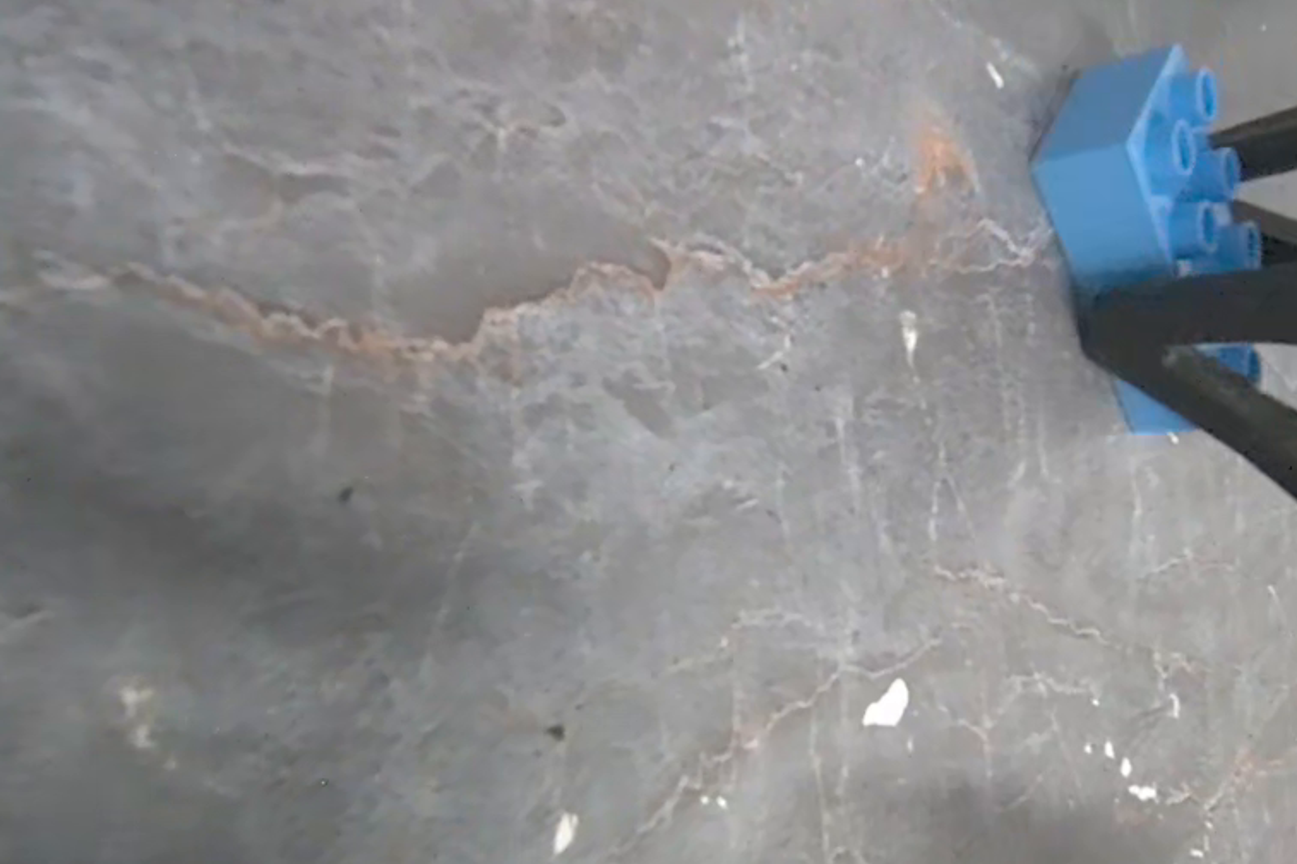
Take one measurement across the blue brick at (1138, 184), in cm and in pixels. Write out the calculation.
True size ≈ 3.8 cm
Edges: (1108, 64), (1163, 278)
Apparent size = √((1163 - 1108)² + (278 - 64)²) = 221 px
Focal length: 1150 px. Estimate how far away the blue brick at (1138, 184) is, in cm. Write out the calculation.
Depth = focal length × true size / apparent size = 1150 × 3.8 / 221 = 19.8 cm
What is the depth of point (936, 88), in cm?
18.7
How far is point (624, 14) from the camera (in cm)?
13.7
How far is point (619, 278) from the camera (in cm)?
13.6
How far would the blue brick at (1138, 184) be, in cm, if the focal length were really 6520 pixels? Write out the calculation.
Depth = focal length × true size / apparent size = 6520 × 3.8 / 221 = 112.1 cm
